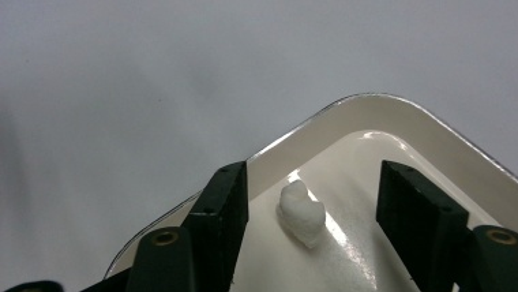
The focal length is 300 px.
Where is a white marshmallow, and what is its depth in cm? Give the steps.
Pixel: (301, 212)
Edge pixels: (281, 192), (320, 231)
Size in the image = √((320 - 281)² + (231 - 192)²) = 55 px
Actual size ≈ 2.1 cm
Distance from the camera = focal length × actual size / size in the image = 300 × 2.1 / 55 = 11.5 cm
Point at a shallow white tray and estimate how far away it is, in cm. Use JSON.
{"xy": [340, 284], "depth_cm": 11.0}
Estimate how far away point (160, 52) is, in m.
0.197
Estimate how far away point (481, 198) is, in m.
0.114
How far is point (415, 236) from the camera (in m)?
0.077
